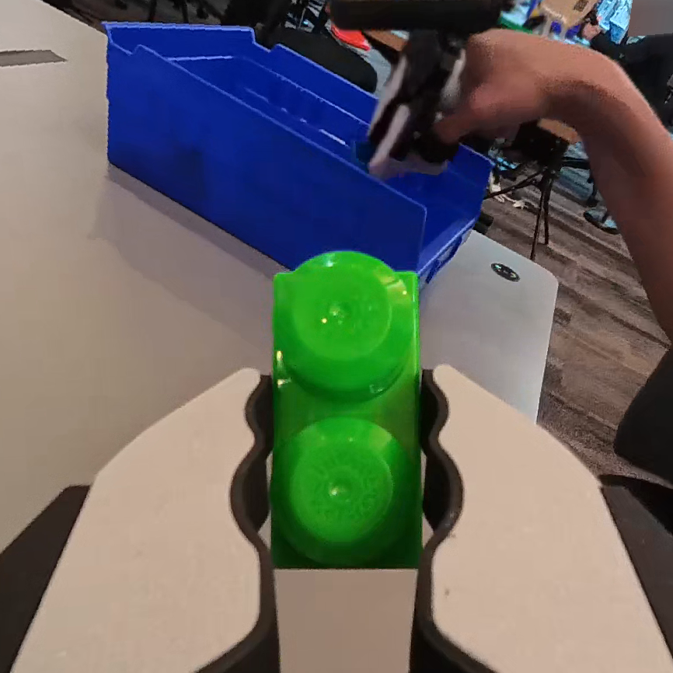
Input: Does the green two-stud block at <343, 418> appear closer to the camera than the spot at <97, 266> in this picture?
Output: yes
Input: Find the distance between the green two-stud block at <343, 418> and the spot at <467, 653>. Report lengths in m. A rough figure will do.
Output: That's roughly 0.06 m.
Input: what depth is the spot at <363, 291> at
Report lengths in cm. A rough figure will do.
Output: The depth is 12 cm.
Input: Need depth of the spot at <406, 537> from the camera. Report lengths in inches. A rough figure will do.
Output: Maybe 5 in.
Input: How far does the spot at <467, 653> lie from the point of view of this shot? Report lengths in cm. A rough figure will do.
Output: That's 6 cm.
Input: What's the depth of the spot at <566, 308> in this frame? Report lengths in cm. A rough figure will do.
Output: About 268 cm.
